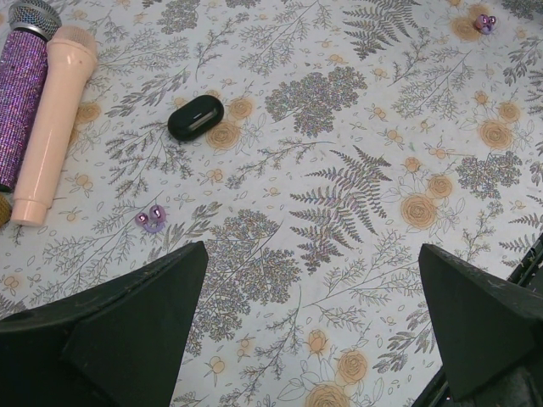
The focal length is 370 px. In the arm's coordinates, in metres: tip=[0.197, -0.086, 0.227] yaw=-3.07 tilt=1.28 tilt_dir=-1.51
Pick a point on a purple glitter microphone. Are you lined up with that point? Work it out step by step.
Purple glitter microphone: at (10, 106)
Where the gripper would land if it went straight down: (303, 317)
Gap right in the picture: about -0.311 m
Gap up in the picture: about 0.204 m
Picture right, in the arm's axes = (cos(yaw), sin(yaw)) = (cos(-3.07), sin(-3.07)) = (-0.997, -0.072)
Picture up, in the arm's axes = (-sin(yaw), cos(yaw)) = (0.072, -0.997)
Move = gap right * picture right + gap up * picture up = -0.311 * (-0.997, -0.072) + 0.204 * (0.072, -0.997) = (0.325, -0.181) m
New position = tip + move = (0.197, -0.086) + (0.325, -0.181) = (0.522, -0.267) m
Distance to move = sqrt(0.325^2 + (-0.181)^2) = 0.372 m
Lined up (within 0.02 m)? 0.372 >= 0.02, so no
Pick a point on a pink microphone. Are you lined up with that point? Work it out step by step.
Pink microphone: at (53, 123)
Where the gripper would land if it went straight down: (303, 317)
Gap right in the picture: about -0.269 m
Gap up in the picture: about 0.190 m
Picture right, in the arm's axes = (cos(yaw), sin(yaw)) = (cos(-3.07), sin(-3.07)) = (-0.997, -0.072)
Picture up, in the arm's axes = (-sin(yaw), cos(yaw)) = (0.072, -0.997)
Move = gap right * picture right + gap up * picture up = -0.269 * (-0.997, -0.072) + 0.190 * (0.072, -0.997) = (0.282, -0.170) m
New position = tip + move = (0.197, -0.086) + (0.282, -0.170) = (0.479, -0.256) m
Distance to move = sqrt(0.282^2 + (-0.170)^2) = 0.329 m
Lined up (within 0.02 m)? 0.329 >= 0.02, so no
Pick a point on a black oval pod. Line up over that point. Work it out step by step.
Black oval pod: at (195, 117)
Where the gripper would land if it went straight down: (303, 317)
Gap right in the picture: about -0.123 m
Gap up in the picture: about 0.207 m
Picture right, in the arm's axes = (cos(yaw), sin(yaw)) = (cos(-3.07), sin(-3.07)) = (-0.997, -0.072)
Picture up, in the arm's axes = (-sin(yaw), cos(yaw)) = (0.072, -0.997)
Move = gap right * picture right + gap up * picture up = -0.123 * (-0.997, -0.072) + 0.207 * (0.072, -0.997) = (0.138, -0.198) m
New position = tip + move = (0.197, -0.086) + (0.138, -0.198) = (0.335, -0.284) m
Distance to move = sqrt(0.138^2 + (-0.198)^2) = 0.241 m
Lined up before moving (within 0.02 m)? 0.241 >= 0.02, so no
